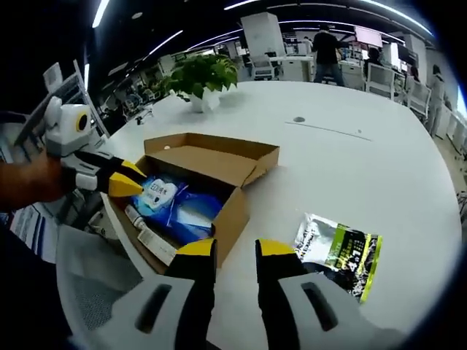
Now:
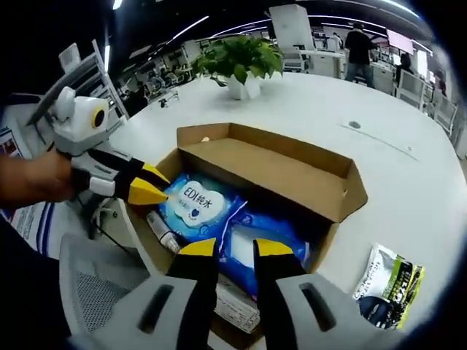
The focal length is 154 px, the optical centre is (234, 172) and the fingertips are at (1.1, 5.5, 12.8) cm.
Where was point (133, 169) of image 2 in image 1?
[113, 166]
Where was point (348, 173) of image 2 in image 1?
[265, 154]
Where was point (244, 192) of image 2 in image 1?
[187, 179]
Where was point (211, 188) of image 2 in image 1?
[168, 181]
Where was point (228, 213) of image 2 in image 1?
[175, 194]
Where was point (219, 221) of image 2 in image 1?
[170, 201]
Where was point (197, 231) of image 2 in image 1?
[157, 212]
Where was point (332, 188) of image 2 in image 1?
[248, 167]
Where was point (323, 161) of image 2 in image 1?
[252, 151]
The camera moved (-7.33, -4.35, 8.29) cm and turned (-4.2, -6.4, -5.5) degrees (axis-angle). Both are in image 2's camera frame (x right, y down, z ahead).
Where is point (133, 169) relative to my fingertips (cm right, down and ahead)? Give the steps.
Same point in image 1: (113, 166)
Lens distortion: too large to triangulate
Estimated depth ≈ 17.2 cm
Right of the camera ≈ -13.3 cm
Down from the camera ≈ -0.4 cm
Offset = (right, down, depth) − fingertips = (-13.3, -0.4, 17.2) − (1.1, 5.5, 12.8) = (-14.4, -5.9, 4.4) cm
Between the fingers? no
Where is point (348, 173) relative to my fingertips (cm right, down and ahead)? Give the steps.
Same point in image 1: (265, 154)
Lens distortion: too large to triangulate
Estimated depth ≈ 21.4 cm
Right of the camera ≈ 19.9 cm
Down from the camera ≈ 0.1 cm
Offset = (right, down, depth) − fingertips = (19.9, 0.1, 21.4) − (1.1, 5.5, 12.8) = (18.8, -5.4, 8.6) cm
Between the fingers? no
